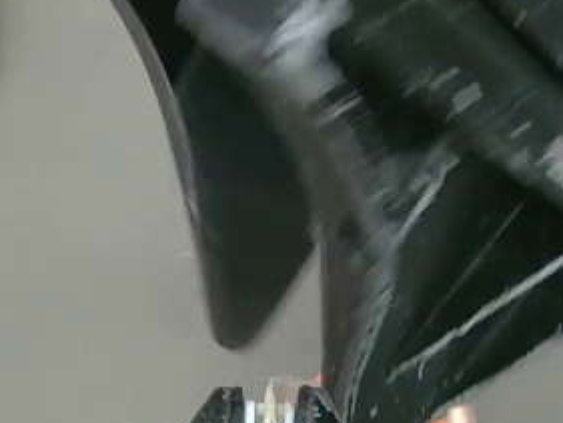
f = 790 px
What's the extra depth of pixel column 233, row 375 beyond pixel column 479, row 39? No need to be exact. 324 millimeters
What's the depth to pixel column 403, row 213? No need to be exact. 142 millimeters
How far do you reckon pixel column 479, row 39 is from pixel column 233, row 375? No need to be exact. 350 millimeters
In this picture, how far from the camera is pixel column 105, row 21? No need to be exact. 608 millimeters
